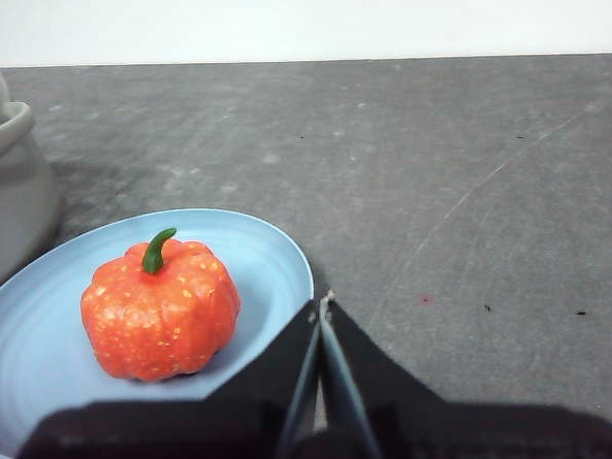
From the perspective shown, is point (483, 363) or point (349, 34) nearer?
point (483, 363)

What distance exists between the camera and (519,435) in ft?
0.17

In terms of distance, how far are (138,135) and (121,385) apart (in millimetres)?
352

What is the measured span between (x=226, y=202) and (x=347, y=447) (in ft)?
1.14

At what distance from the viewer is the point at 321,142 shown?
1.592 ft

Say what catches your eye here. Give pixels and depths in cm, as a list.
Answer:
- pumpkin (159, 309): 22.9 cm
- blue plate (45, 316): 30.2 cm

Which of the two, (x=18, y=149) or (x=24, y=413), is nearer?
(x=24, y=413)

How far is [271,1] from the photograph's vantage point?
0.69 m

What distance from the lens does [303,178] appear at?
427 millimetres

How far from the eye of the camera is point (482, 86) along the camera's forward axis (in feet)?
1.89

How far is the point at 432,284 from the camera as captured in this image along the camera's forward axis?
11.90 inches

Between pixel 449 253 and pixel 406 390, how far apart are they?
25.7cm

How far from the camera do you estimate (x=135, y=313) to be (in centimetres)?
22.8

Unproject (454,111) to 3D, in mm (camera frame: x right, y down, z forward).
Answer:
(167, -133, 517)

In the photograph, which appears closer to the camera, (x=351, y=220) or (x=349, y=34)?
(x=351, y=220)

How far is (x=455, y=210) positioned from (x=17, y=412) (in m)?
0.31

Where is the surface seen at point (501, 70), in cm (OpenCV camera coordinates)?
(26.0, -21.2, 61.2)

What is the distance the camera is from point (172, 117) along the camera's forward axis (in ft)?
1.89
